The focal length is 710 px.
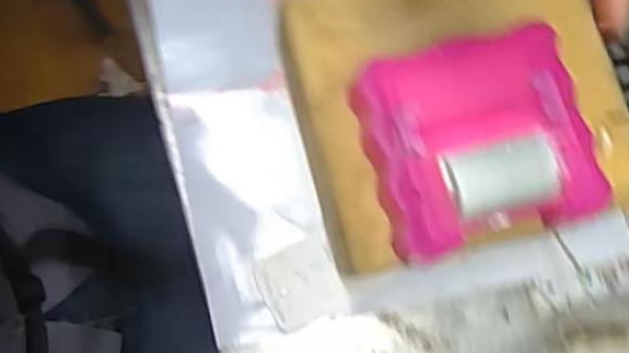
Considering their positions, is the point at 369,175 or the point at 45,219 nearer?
the point at 369,175

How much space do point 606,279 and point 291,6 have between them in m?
0.28

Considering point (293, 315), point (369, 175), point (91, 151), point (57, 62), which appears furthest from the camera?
point (57, 62)

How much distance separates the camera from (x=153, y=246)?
25.11 inches

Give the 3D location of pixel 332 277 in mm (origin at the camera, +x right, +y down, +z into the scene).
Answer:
(12, 68, 483)

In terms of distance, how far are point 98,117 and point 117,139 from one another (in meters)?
0.04

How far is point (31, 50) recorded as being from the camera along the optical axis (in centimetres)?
120.6

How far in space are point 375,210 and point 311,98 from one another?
0.07 meters

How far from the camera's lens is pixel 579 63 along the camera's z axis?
1.333 feet

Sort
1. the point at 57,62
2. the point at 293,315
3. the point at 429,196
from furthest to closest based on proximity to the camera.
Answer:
the point at 57,62, the point at 293,315, the point at 429,196

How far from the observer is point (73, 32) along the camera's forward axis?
3.971 ft

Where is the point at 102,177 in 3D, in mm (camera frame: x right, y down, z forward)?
(-181, 1, 599)

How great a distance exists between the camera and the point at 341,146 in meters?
0.40

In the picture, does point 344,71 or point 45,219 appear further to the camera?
point 45,219

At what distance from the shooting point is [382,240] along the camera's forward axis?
1.280ft

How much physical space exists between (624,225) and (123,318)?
36.7 cm

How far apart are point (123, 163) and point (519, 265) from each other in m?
0.34

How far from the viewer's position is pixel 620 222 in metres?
0.49

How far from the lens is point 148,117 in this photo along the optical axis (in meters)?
0.64

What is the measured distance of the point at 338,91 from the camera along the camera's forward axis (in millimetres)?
404

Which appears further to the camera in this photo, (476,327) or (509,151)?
(476,327)

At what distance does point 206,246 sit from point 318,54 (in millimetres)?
161

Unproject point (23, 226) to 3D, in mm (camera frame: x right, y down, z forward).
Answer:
(-206, 36, 496)
